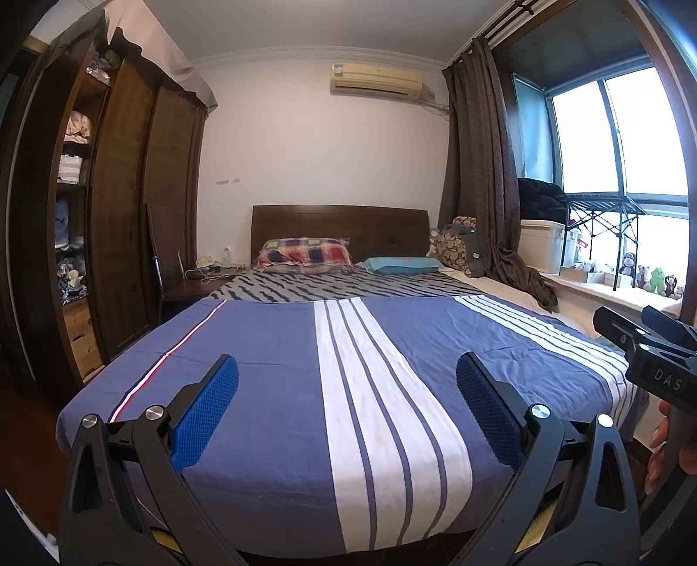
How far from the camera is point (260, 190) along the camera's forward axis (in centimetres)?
207.3

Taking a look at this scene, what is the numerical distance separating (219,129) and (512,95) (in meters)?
2.553

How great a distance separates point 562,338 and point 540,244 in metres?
0.886

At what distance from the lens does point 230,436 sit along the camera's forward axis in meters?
0.334

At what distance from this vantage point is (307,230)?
210.4cm

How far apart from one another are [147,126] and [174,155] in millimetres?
442

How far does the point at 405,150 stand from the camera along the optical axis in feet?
7.014

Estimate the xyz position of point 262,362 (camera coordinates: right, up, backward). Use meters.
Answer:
(-0.202, -0.187, -0.582)

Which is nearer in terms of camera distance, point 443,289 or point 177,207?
point 443,289

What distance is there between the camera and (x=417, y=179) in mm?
2195

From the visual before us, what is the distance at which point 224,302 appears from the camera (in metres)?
1.047

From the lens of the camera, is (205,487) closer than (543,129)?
Yes

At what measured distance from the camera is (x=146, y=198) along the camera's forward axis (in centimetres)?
128.1

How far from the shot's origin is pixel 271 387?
481 millimetres

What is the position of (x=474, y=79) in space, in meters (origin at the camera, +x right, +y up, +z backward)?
(0.980, 1.592, -1.495)

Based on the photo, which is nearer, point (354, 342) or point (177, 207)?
point (354, 342)

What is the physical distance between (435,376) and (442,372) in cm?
2.6

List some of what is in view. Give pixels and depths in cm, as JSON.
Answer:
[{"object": "nightstand", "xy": [216, 271], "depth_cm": 191.3}, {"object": "dark wooden wardrobe", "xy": [131, 227], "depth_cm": 119.4}, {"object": "bed", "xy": [270, 375], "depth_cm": 53.1}]
